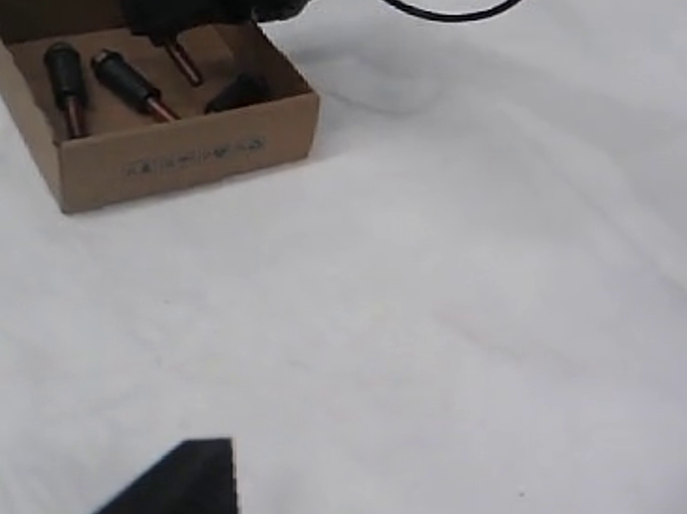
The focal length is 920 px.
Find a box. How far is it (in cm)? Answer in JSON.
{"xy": [143, 167], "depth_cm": 48.7}
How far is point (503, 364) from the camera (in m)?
0.501
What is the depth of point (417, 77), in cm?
63.2
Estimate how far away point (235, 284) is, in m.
0.486
